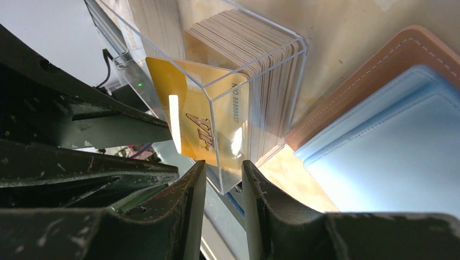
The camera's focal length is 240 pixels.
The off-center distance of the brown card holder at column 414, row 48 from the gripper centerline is 6.9 cm to the right.
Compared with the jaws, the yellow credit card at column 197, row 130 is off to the left.
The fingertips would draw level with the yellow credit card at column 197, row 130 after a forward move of 1.2 cm.
